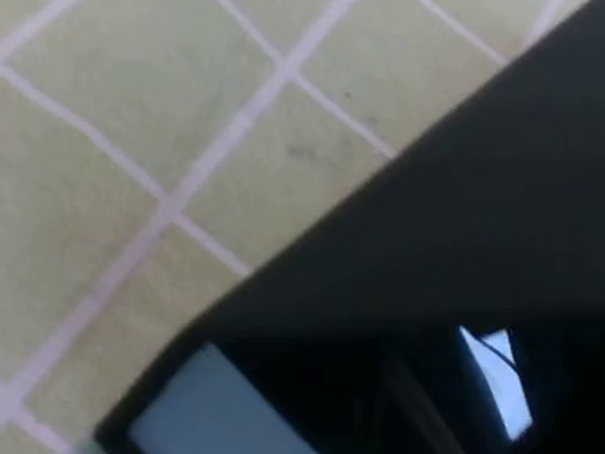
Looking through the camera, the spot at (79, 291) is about 6.7 inches away.
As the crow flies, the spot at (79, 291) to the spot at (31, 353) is 0.5 inches.
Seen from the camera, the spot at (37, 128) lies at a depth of 7.2 inches.
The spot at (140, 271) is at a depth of 7.0 inches.
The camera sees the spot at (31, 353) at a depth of 6.4 inches.
